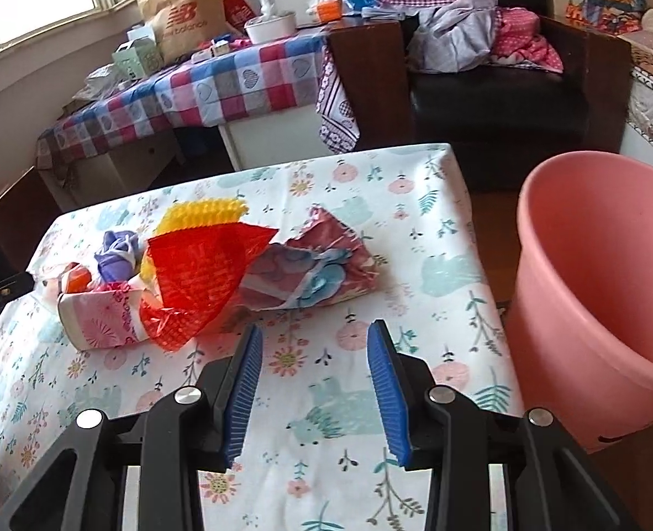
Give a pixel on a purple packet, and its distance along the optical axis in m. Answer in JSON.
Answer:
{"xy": [117, 255], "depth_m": 0.264}

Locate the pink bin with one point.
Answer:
(639, 299)

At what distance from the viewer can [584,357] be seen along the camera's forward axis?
0.14 metres

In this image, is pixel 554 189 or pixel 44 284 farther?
pixel 44 284

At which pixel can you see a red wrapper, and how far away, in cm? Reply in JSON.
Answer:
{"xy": [197, 277], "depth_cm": 18.0}

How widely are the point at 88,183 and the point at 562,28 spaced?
188.8 centimetres

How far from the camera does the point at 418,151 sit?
0.997 feet

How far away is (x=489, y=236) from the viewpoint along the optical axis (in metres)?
0.89

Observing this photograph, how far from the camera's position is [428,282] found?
21.4cm

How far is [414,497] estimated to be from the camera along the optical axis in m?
0.13

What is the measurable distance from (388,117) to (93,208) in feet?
2.45

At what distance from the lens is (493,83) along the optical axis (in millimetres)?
760

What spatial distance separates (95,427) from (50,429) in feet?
0.70

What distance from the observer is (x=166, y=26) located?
987 mm

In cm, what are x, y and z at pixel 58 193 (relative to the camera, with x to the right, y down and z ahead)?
(-120.6, -30.6, 115.9)

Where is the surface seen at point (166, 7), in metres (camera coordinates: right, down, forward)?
(-0.628, -1.010, 0.943)

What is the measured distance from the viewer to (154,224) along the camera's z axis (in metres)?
0.33

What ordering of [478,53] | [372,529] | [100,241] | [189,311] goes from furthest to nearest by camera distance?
[478,53], [100,241], [189,311], [372,529]

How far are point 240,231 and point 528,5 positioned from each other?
1484 millimetres

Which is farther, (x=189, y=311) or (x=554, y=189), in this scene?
(x=554, y=189)

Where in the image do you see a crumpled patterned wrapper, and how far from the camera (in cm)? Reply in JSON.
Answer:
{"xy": [313, 266], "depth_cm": 22.2}

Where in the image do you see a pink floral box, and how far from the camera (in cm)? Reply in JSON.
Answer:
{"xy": [103, 325], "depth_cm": 21.0}
